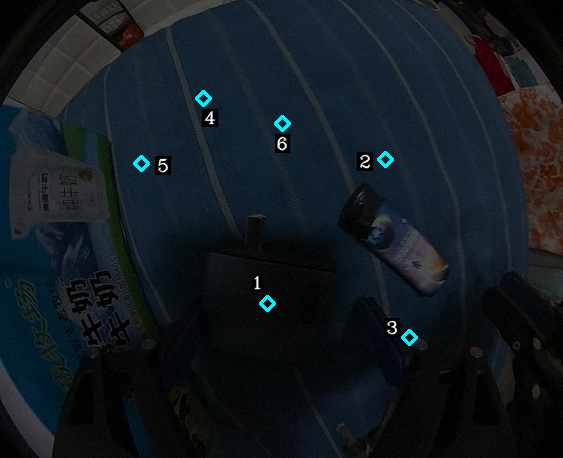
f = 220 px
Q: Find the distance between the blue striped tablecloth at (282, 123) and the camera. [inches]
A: 4 inches.
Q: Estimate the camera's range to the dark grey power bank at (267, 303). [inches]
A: 4 inches.
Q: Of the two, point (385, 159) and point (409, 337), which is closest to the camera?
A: Point (409, 337).
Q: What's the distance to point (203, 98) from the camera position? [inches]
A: 4 inches.
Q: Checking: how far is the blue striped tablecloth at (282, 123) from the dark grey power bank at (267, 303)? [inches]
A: 4 inches.
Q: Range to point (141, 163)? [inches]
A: 4 inches.
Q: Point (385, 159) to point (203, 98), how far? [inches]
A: 4 inches.
